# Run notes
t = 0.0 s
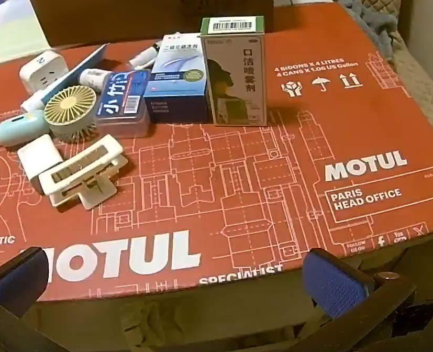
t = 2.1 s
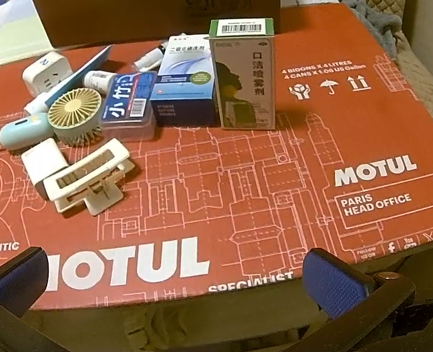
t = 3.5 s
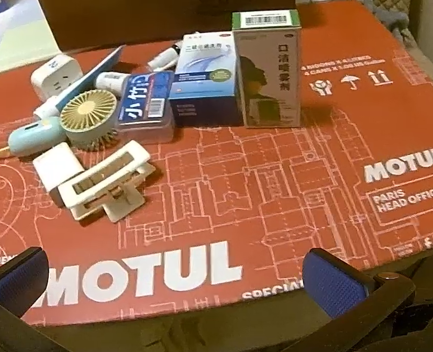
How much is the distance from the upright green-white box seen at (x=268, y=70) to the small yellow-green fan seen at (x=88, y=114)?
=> I get 18.3 centimeters.
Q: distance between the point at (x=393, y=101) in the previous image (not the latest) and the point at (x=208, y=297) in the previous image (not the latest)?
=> They're about 29.1 centimeters apart.
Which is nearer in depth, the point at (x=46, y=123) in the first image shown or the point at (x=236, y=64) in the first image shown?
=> The point at (x=236, y=64) in the first image shown is nearer the lens.
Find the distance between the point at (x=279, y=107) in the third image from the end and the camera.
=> Roughly 41.9 centimeters.
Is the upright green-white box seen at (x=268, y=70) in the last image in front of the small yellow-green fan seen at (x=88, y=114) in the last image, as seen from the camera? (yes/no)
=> Yes.
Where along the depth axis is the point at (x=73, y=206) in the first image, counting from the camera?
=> Estimated at 36.1 centimeters.
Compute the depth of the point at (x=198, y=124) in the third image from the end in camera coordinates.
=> 41.2 centimeters or so.
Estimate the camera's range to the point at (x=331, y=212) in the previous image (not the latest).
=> Estimated at 33.3 centimeters.
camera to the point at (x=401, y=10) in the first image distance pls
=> 105.5 centimeters.
